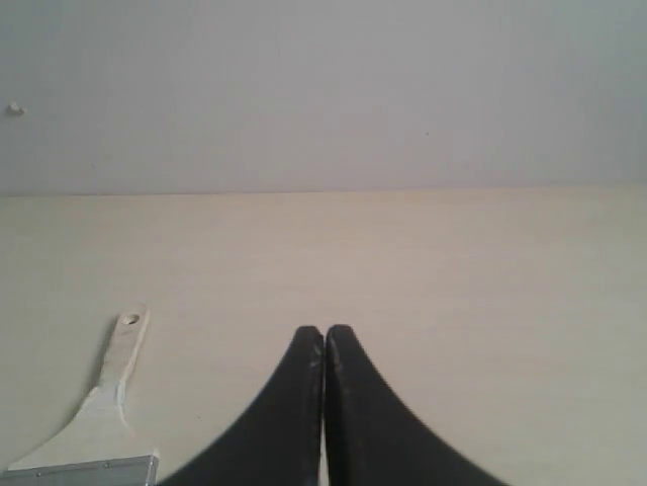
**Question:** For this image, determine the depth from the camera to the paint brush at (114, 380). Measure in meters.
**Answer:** 0.390 meters

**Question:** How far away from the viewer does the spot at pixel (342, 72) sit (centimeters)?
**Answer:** 60.9 centimeters

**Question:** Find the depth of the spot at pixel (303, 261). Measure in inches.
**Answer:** 21.0 inches

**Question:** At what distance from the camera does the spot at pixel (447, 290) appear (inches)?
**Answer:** 18.9 inches

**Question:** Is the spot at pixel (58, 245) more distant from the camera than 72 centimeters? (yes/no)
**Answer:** no

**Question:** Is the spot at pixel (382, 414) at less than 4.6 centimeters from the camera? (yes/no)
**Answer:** no

